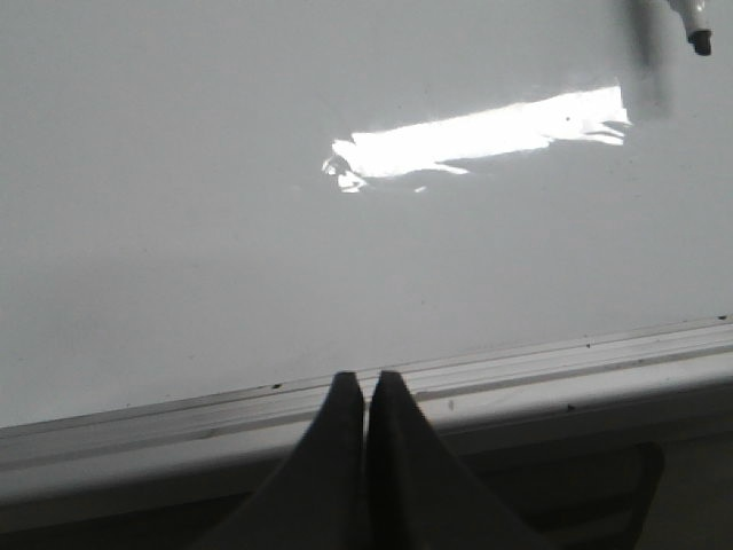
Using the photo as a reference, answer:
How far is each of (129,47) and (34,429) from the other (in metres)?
0.117

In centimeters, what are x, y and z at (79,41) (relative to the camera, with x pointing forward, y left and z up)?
(18.0, 9.1, 6.7)

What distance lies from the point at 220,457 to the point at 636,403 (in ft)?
0.361

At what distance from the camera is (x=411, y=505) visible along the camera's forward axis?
6.9 centimetres

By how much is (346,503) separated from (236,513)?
0.013 m

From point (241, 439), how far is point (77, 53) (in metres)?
0.130

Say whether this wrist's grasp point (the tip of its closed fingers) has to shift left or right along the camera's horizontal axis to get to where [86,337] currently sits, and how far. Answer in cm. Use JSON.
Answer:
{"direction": "left", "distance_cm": 8.0}

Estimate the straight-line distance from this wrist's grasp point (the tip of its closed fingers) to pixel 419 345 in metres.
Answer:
0.056

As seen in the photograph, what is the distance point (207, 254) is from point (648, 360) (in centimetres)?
13.5

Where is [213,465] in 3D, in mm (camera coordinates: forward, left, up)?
(144, 39, -54)

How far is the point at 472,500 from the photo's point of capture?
0.072 metres

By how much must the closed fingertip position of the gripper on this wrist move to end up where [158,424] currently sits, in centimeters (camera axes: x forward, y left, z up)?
(3.5, 5.5, -1.3)

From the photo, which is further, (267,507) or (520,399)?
(520,399)

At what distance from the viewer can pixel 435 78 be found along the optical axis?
0.201 meters

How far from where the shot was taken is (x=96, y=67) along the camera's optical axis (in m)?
0.179

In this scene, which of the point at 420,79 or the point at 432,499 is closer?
the point at 432,499

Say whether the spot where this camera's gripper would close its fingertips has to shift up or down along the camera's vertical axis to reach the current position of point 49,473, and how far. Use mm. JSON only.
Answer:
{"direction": "down", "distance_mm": 22}

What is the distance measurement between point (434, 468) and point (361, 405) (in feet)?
0.068

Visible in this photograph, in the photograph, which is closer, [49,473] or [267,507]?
[267,507]

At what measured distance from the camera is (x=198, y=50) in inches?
7.27

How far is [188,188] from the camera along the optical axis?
0.179 m

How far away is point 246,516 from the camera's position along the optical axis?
0.066 meters

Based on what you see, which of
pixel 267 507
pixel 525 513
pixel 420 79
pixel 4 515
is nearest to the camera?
pixel 267 507

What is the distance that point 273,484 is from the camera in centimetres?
7.3

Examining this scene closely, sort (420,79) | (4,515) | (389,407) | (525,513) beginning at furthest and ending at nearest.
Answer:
(420,79) → (525,513) → (4,515) → (389,407)

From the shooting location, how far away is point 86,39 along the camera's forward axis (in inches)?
7.12

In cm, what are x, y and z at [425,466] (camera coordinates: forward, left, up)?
(7.9, -0.8, -3.0)
